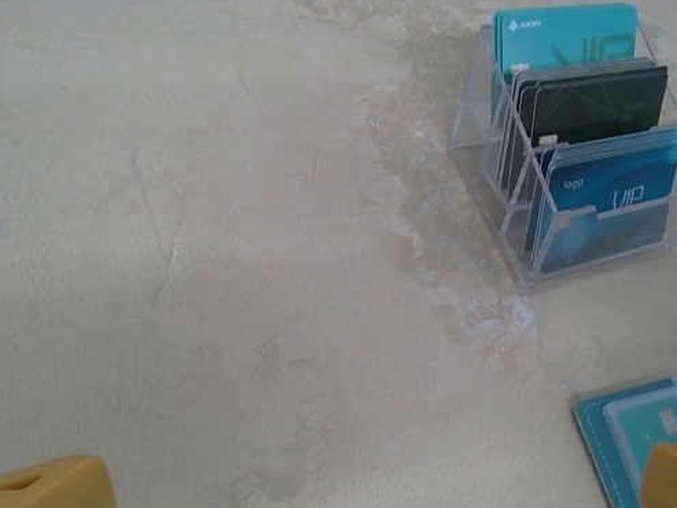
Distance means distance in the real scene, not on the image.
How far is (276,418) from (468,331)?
9.8 cm

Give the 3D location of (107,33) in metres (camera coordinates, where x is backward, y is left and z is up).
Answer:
(-0.297, 0.124, 0.118)

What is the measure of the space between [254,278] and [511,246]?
0.425 feet

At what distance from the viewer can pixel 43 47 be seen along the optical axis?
28.5cm

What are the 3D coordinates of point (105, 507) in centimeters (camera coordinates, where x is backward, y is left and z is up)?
(-9.4, 4.1, -4.5)

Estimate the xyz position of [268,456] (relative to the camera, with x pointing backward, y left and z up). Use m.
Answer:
(-0.208, 0.027, -0.079)

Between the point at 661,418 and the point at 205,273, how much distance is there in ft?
0.717

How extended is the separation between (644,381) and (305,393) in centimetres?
16.8

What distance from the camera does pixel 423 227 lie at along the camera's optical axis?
273 millimetres

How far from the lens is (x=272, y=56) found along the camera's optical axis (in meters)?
0.311

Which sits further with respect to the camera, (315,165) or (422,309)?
(315,165)

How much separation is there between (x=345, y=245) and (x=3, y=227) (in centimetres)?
14.9

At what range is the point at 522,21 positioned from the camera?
257mm

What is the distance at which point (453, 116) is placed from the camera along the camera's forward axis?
31.6cm

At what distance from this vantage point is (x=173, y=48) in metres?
0.300

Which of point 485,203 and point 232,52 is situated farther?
point 232,52

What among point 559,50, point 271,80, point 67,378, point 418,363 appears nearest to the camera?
point 67,378

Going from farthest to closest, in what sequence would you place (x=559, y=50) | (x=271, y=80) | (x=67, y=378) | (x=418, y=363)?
1. (x=271, y=80)
2. (x=559, y=50)
3. (x=418, y=363)
4. (x=67, y=378)

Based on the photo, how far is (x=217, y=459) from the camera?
0.204 metres

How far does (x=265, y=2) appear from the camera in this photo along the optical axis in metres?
0.332

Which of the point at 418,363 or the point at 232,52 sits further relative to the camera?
the point at 232,52

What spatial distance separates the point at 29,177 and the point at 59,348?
84mm

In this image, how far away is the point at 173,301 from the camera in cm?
23.2
